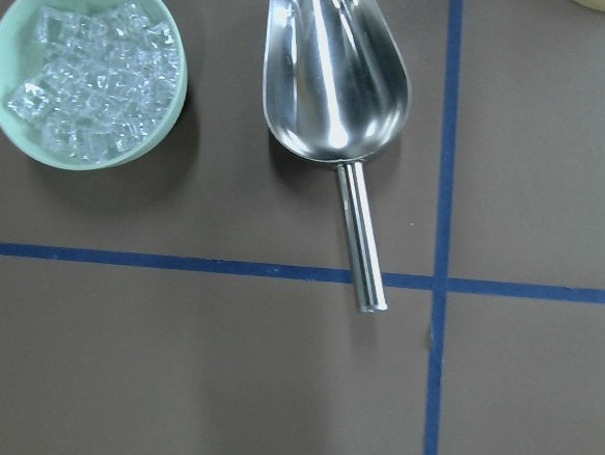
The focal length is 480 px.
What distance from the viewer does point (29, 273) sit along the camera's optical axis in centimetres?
37.0

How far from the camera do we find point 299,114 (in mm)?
328

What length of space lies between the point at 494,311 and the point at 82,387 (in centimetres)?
30.7

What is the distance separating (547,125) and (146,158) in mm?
296

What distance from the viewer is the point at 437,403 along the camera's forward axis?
0.339 metres

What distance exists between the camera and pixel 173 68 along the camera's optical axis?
0.329m

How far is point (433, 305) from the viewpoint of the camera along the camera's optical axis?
0.343 meters

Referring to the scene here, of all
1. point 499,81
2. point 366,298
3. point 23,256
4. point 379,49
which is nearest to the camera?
point 366,298

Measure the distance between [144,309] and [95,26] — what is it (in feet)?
0.673

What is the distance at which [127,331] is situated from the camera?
361 millimetres

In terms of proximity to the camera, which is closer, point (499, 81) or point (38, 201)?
point (499, 81)

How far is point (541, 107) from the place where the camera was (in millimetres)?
343

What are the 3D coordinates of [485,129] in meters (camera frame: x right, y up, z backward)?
(0.132, 0.071, -0.345)

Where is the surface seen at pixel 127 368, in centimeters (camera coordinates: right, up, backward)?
(-13.0, -10.5, -36.0)

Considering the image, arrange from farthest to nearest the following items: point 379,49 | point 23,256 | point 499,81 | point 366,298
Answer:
1. point 23,256
2. point 499,81
3. point 379,49
4. point 366,298

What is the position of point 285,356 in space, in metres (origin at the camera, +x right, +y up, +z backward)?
(-0.012, -0.094, -0.350)

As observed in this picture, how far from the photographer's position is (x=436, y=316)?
342mm

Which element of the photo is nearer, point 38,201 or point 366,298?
point 366,298

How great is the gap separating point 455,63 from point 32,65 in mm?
304

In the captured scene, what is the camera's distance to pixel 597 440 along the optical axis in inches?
12.95

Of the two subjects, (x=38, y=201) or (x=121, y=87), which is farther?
(x=38, y=201)

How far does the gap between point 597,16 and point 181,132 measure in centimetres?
31.8

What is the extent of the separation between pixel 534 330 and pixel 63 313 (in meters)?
0.345
